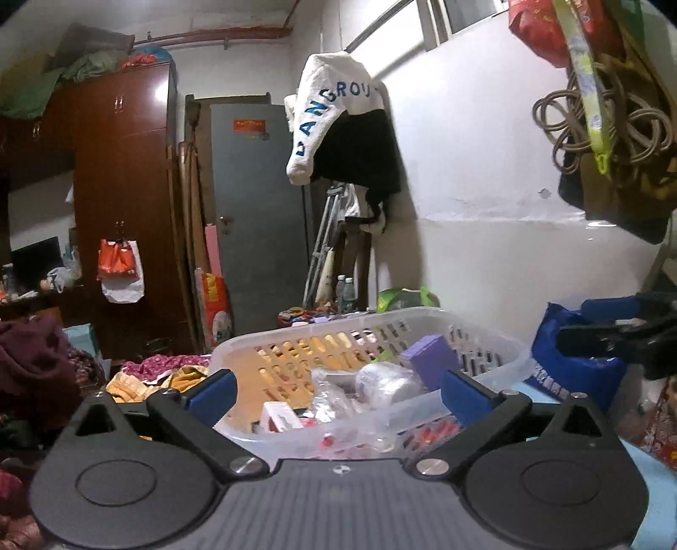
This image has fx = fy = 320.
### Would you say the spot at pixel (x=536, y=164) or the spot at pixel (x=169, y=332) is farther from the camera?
the spot at pixel (x=169, y=332)

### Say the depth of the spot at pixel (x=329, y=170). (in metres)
1.2 meters

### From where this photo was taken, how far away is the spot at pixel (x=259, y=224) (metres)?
2.6 meters

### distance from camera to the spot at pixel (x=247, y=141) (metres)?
2.3 meters

